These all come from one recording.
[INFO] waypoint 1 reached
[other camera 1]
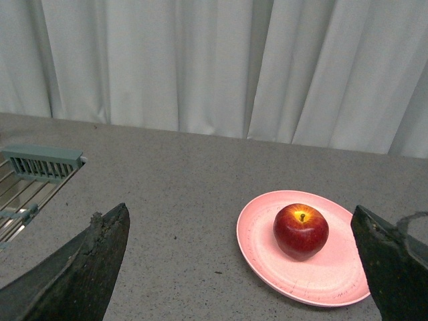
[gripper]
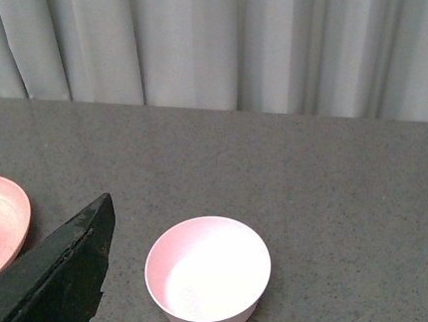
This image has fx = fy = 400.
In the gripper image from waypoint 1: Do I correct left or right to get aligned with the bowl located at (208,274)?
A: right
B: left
B
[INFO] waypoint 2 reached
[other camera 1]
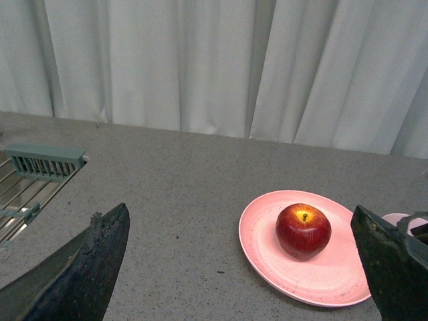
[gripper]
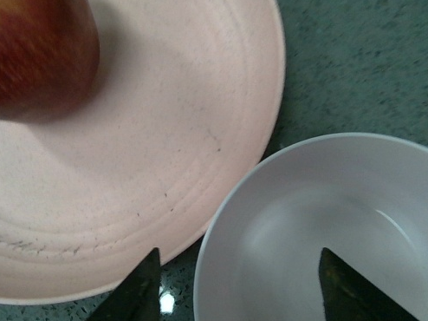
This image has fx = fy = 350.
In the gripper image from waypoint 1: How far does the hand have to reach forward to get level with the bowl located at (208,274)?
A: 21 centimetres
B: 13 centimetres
A
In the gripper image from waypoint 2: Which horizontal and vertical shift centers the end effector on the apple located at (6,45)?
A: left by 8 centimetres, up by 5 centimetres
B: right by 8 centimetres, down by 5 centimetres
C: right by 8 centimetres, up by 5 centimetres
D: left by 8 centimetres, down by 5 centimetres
A
